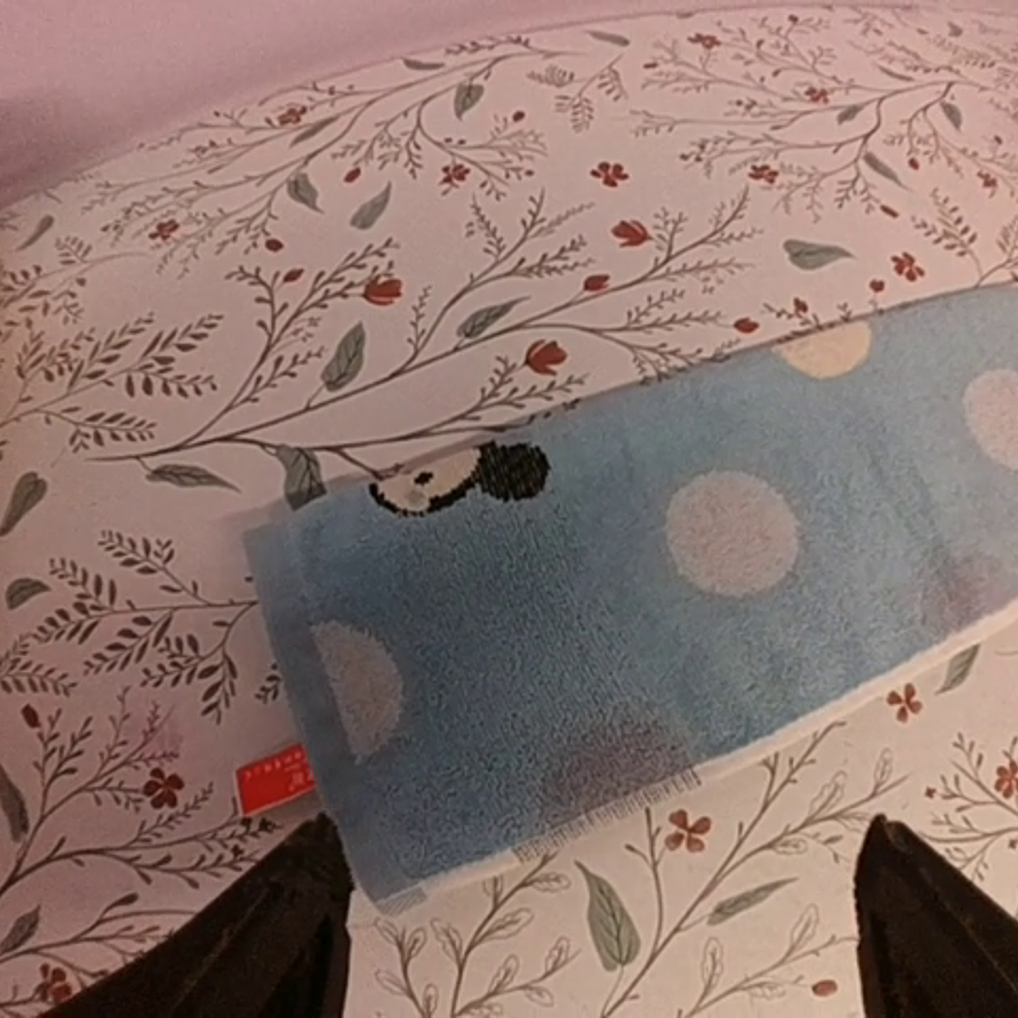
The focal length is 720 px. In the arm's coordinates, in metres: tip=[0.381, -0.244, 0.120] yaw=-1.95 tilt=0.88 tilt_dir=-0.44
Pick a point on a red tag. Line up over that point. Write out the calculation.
Red tag: at (274, 779)
Spot straight below the gripper: (574, 839)
Offset right in the picture ≈ -0.092 m
Offset up in the picture ≈ 0.013 m
Picture right, in the arm's axes = (cos(yaw), sin(yaw)) = (cos(-1.95), sin(-1.95)) = (-0.370, -0.929)
Picture up, in the arm's axes = (-sin(yaw), cos(yaw)) = (0.929, -0.370)
Move = offset right × picture right + offset up × picture up = -0.092 × (-0.370, -0.929) + 0.013 × (0.929, -0.370) = (0.046, 0.081) m
New position = tip + move = (0.381, -0.244) + (0.046, 0.081) = (0.427, -0.163) m
Length of the move = √(0.046² + 0.081²) = 0.093 m
Already lined up (within 0.02 m)? 0.093 ≥ 0.02, so no
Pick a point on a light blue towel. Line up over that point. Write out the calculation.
Light blue towel: at (552, 620)
Spot straight below the gripper: (574, 839)
Offset right in the picture ≈ -0.008 m
Offset up in the picture ≈ 0.068 m
Picture right, in the arm's axes = (cos(yaw), sin(yaw)) = (cos(-1.95), sin(-1.95)) = (-0.370, -0.929)
Picture up, in the arm's axes = (-sin(yaw), cos(yaw)) = (0.929, -0.370)
Move = offset right × picture right + offset up × picture up = -0.008 × (-0.370, -0.929) + 0.068 × (0.929, -0.370) = (0.066, -0.018) m
New position = tip + move = (0.381, -0.244) + (0.066, -0.018) = (0.447, -0.262) m
Length of the move = √(0.066² + (-0.018)²) = 0.068 m
Already lined up (within 0.02 m)? 0.068 ≥ 0.02, so no
